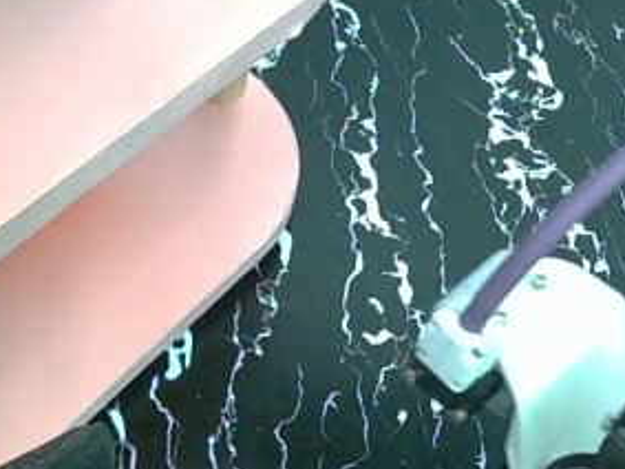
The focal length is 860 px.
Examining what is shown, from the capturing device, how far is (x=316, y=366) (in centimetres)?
46.0

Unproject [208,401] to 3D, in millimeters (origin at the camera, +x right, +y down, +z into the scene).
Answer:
(-53, 86, 440)

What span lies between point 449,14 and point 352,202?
189mm

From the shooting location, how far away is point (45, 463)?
0.120m

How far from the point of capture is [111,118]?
286mm

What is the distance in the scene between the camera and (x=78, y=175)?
277 millimetres

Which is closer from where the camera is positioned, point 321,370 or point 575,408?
point 575,408

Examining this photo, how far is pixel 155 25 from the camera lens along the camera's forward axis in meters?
0.312

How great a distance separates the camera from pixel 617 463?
133 millimetres

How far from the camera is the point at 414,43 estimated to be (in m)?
0.610

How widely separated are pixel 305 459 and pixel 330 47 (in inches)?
11.47

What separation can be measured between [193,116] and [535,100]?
0.780ft

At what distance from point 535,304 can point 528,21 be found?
43.3 cm

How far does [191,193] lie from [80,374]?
0.390 feet

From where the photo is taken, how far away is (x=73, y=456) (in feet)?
0.420

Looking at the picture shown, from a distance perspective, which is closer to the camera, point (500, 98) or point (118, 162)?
point (118, 162)

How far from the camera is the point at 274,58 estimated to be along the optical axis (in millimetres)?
584

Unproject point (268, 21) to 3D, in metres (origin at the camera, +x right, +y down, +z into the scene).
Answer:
(-0.015, -0.076, 0.322)

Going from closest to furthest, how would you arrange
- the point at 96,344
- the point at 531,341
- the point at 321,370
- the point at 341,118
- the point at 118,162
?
the point at 531,341
the point at 118,162
the point at 96,344
the point at 321,370
the point at 341,118

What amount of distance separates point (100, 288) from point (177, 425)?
79mm

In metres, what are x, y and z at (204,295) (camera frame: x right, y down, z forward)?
(-0.055, 0.032, 0.446)

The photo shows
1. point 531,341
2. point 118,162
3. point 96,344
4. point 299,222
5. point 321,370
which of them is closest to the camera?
point 531,341
